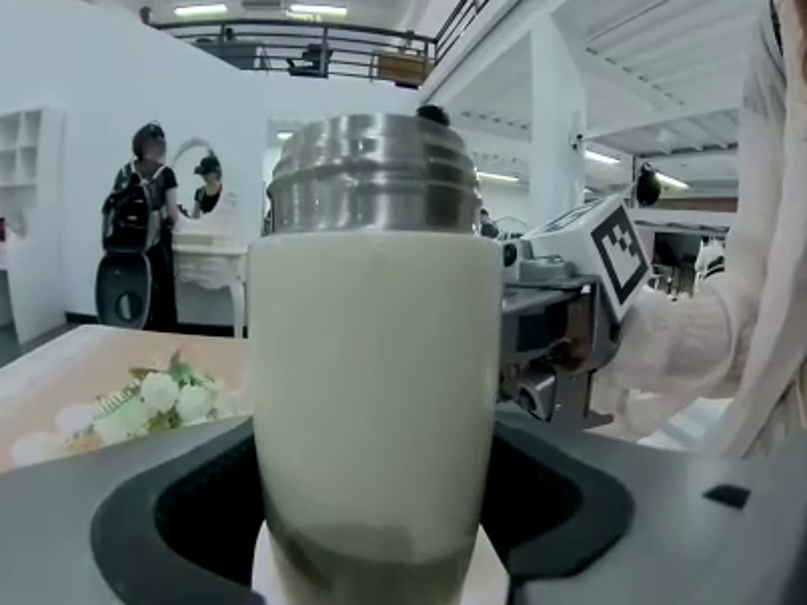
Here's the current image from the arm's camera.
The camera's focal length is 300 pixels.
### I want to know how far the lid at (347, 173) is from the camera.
Maybe 3 inches.

